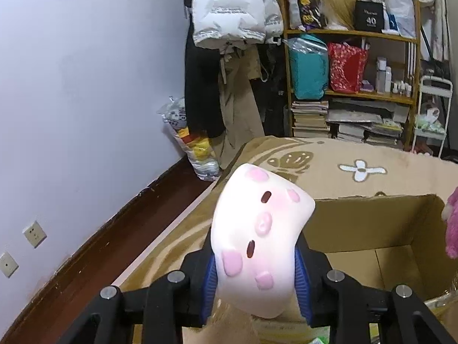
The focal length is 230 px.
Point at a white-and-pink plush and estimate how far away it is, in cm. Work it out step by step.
Pixel: (262, 239)
Edges: (210, 231), (294, 249)
Apparent span = sqrt((294 - 210)**2 + (249 - 231)**2) = 86 px
Real span ~ 3.9 cm
Distance = focal length * real span / apparent span = 230 * 3.9 / 86 = 10.4 cm
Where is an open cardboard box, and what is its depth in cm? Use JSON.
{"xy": [388, 228], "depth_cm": 28.0}
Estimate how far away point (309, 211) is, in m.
0.114
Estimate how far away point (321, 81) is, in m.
1.047
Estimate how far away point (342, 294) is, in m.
0.067
